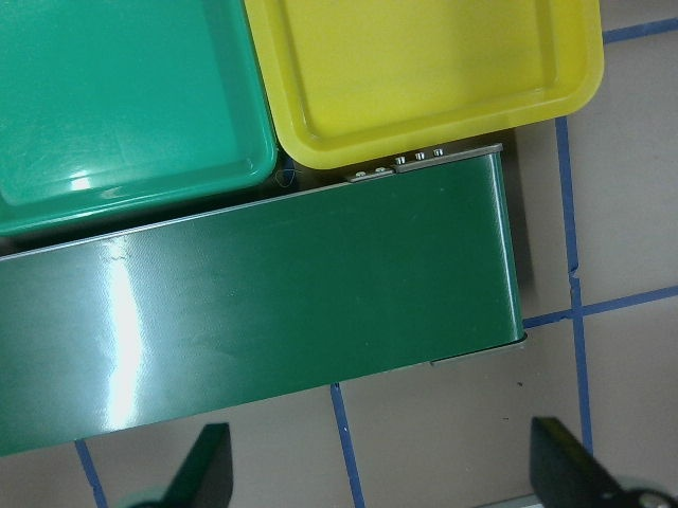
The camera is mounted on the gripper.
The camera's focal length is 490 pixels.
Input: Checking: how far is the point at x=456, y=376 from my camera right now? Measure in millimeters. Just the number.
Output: 470
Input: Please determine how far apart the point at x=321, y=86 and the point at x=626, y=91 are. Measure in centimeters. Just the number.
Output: 26.1
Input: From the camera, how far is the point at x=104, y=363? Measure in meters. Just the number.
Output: 0.366
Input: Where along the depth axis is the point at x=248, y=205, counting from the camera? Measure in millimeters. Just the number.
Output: 351
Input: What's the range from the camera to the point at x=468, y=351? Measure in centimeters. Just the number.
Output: 38.5
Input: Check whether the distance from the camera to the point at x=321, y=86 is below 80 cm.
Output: Yep.
